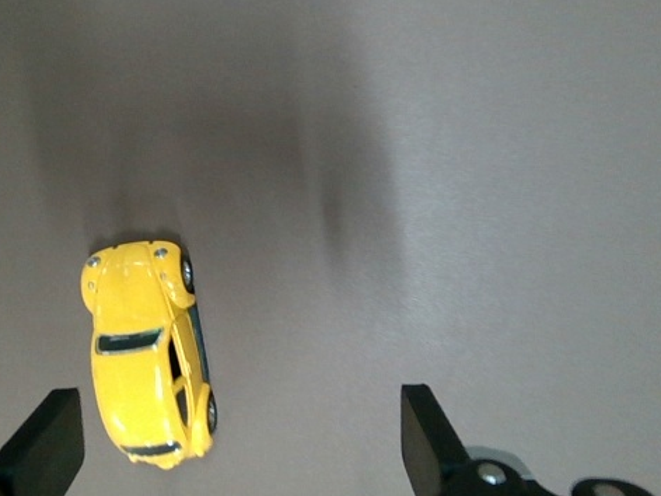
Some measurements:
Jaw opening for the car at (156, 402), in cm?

Around 5.0 cm, I'd say.

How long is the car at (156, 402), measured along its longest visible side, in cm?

10.3 cm or so.

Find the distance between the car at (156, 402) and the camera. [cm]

Estimated at 22.4 cm.

